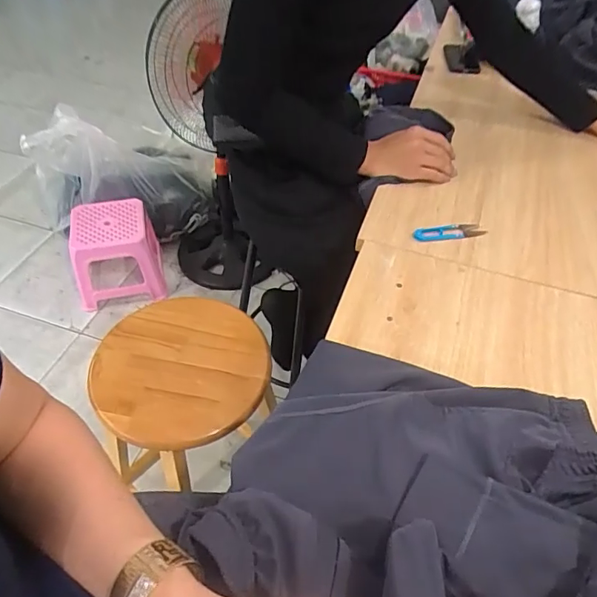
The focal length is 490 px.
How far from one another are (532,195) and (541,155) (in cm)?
13.6

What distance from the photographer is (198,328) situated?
828 mm

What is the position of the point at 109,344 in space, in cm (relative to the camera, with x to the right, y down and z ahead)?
(-30.8, 7.4, 79.1)

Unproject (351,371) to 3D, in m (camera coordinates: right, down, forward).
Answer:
(0.062, 0.085, 0.568)

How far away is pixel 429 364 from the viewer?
0.59 m

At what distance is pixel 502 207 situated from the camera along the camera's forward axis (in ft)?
2.60

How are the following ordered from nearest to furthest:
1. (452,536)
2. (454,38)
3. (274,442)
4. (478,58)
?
(452,536)
(274,442)
(478,58)
(454,38)

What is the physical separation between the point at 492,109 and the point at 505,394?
812 mm

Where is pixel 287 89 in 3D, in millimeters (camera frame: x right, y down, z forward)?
(-22, -404, 942)

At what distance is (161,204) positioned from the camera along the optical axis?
166.1 centimetres

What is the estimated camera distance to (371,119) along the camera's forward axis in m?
0.90

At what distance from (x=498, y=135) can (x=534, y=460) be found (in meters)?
0.69

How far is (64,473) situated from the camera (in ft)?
1.03

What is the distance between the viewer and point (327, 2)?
54.4cm

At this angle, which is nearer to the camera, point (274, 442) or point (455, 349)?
point (274, 442)

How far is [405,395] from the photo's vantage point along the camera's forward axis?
1.792 feet

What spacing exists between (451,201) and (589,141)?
35.8cm

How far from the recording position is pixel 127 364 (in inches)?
30.42

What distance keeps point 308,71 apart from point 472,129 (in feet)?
1.13

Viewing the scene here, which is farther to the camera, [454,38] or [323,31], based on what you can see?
[454,38]

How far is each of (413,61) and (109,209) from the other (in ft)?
3.44

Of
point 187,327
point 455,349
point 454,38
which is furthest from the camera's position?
point 454,38
